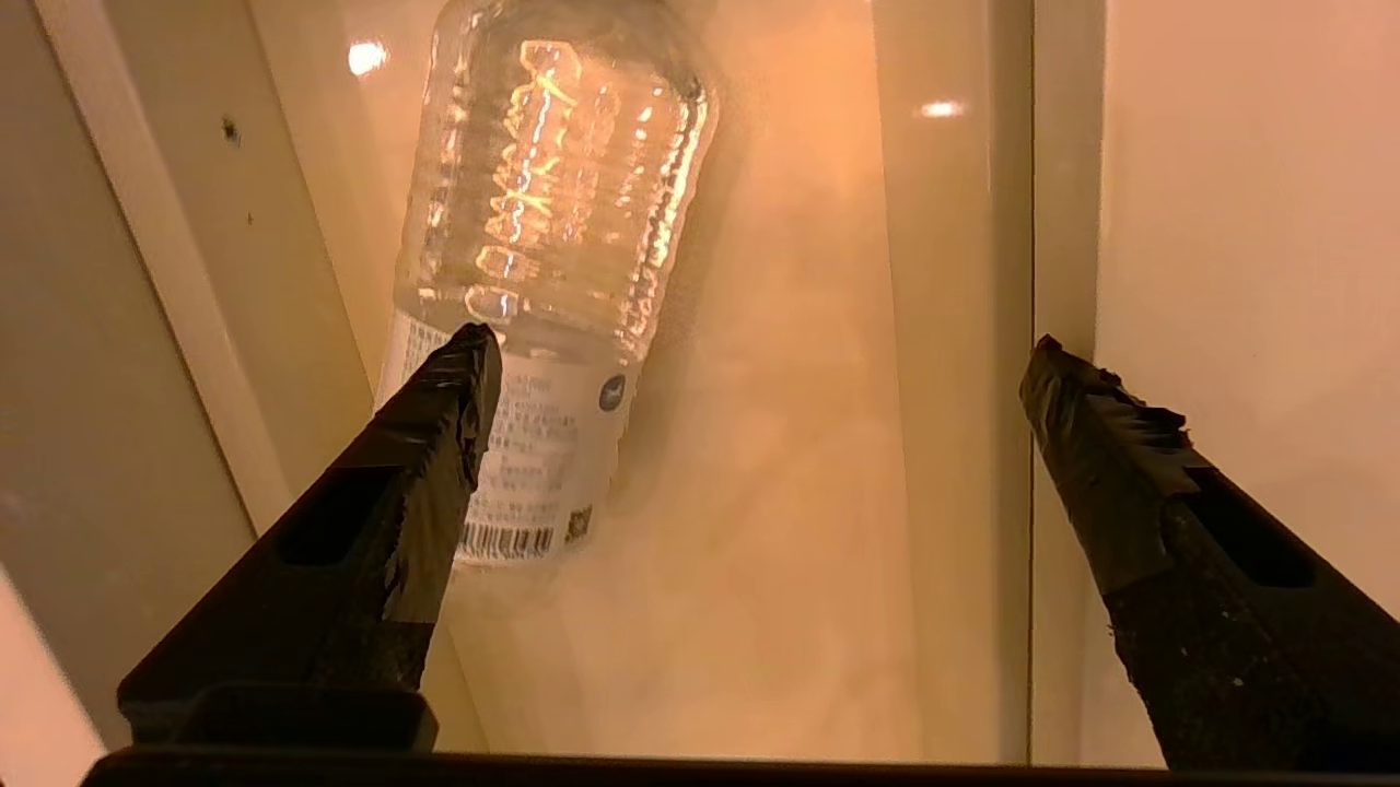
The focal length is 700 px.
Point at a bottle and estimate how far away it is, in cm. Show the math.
Position in the image: (566, 127)
Edge pixels: (400, 256), (661, 298)
Size in the image = sqrt((661 - 400)^2 + (298 - 256)^2) = 264 px
Real size ≈ 6.6 cm
Distance = focal length * real size / size in the image = 700 * 6.6 / 264 = 17.5 cm
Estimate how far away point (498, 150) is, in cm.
16.9
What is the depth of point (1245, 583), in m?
0.074
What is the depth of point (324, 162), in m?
0.202
